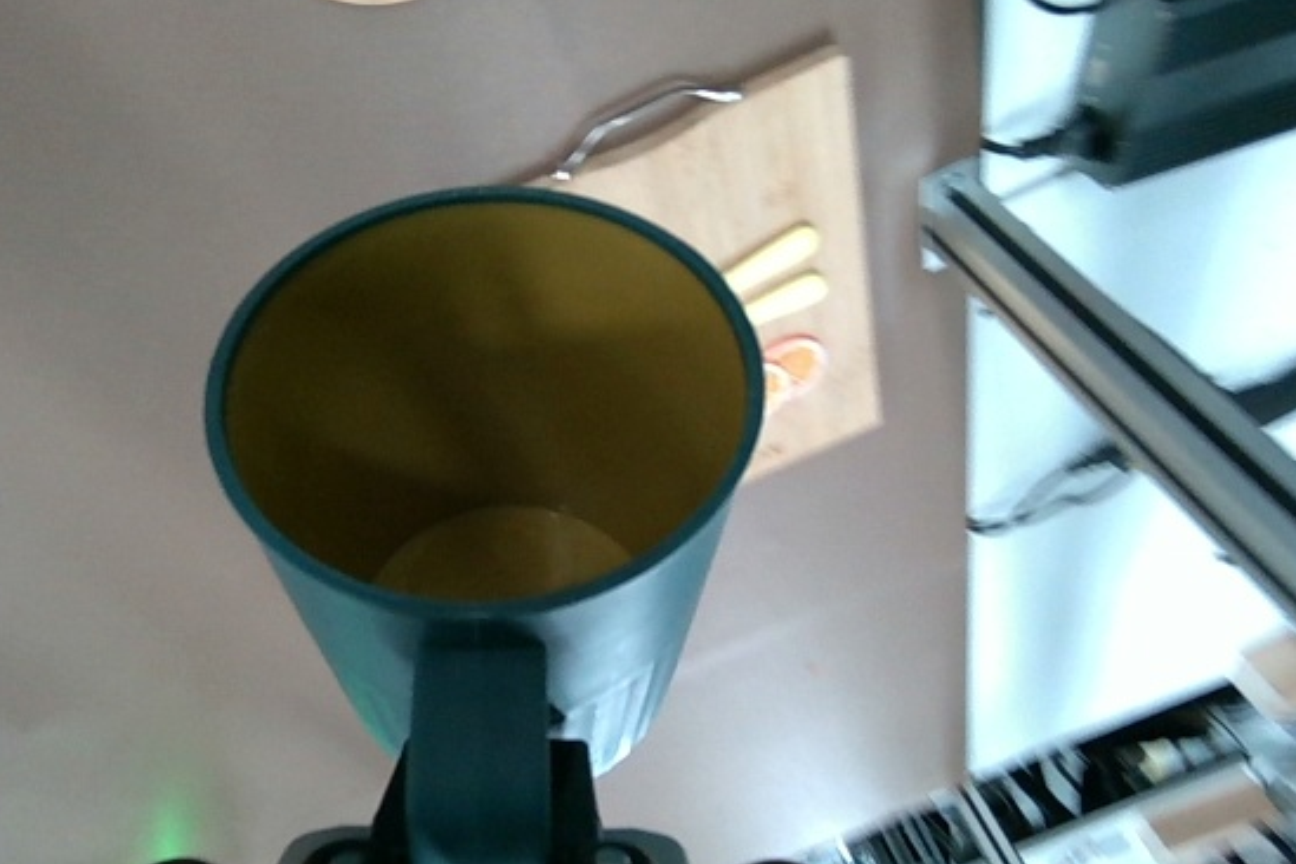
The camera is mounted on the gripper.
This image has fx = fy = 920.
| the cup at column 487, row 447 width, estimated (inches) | 3.0 |
